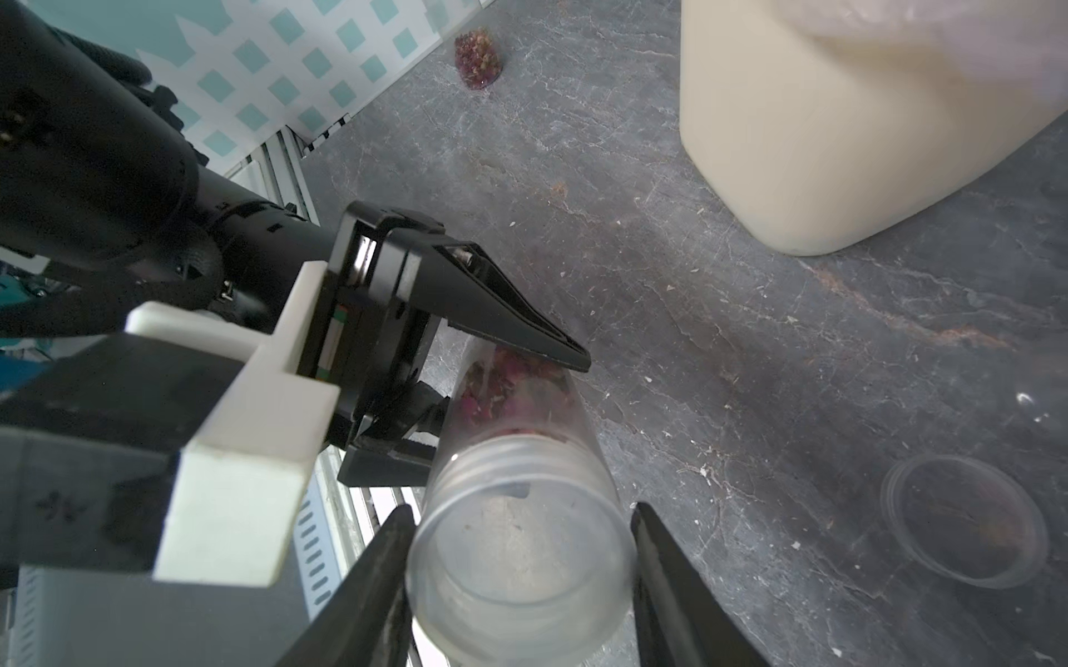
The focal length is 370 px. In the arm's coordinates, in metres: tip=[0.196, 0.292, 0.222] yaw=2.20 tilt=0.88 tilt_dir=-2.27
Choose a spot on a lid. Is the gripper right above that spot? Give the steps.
Lid: at (520, 559)
Spot straight below the gripper: (527, 536)
Offset right in the picture ≈ 0.001 m
Offset up in the picture ≈ -0.003 m
Picture right, in the arm's axes = (cos(yaw), sin(yaw)) = (cos(2.20), sin(2.20)) = (-0.589, 0.808)
Picture up, in the arm's axes = (-sin(yaw), cos(yaw)) = (-0.808, -0.589)
Move = offset right × picture right + offset up × picture up = 0.001 × (-0.589, 0.808) + (-0.003) × (-0.808, -0.589) = (0.002, 0.003) m
Target = tip + move = (0.196, 0.292) + (0.002, 0.003) = (0.198, 0.295) m
Distance to move = √(0.002² + 0.003²) = 0.004 m
Lined up (within 0.02 m)? 0.004 < 0.02, so yes
